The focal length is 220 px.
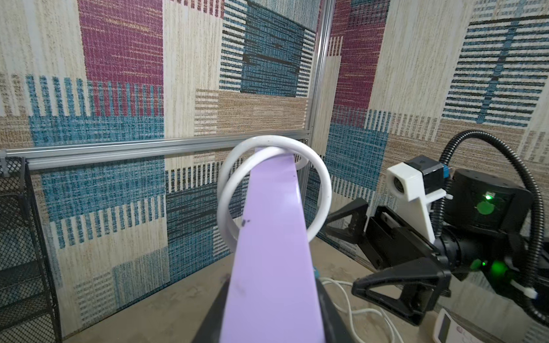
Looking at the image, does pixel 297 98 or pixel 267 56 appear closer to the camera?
pixel 267 56

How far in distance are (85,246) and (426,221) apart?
59.9 cm

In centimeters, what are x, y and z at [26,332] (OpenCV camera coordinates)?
(-44.2, 27.0, 39.7)

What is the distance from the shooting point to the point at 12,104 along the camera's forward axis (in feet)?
1.044

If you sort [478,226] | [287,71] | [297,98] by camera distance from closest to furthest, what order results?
1. [478,226]
2. [287,71]
3. [297,98]

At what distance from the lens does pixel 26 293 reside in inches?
15.46

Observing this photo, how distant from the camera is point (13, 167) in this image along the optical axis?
321 millimetres

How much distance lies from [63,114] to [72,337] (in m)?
0.435

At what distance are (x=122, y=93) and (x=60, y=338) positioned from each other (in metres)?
0.432

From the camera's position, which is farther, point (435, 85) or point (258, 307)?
point (435, 85)

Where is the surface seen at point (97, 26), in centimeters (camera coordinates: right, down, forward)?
(-29.4, -22.7, 35.6)

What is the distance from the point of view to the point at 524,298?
258 millimetres

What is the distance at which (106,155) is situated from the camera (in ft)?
1.354

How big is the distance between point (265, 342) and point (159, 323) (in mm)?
588

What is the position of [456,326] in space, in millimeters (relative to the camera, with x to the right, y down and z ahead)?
(468, 373, 580)

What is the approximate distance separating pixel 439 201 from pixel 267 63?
0.566 meters

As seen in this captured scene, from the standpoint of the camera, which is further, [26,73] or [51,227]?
[51,227]

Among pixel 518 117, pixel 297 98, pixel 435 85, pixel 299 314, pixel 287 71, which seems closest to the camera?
pixel 299 314

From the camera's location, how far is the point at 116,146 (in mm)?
417

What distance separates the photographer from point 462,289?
634mm

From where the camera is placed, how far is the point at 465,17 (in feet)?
1.711

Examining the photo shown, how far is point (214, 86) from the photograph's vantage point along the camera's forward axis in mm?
551

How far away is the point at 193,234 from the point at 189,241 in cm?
2.1
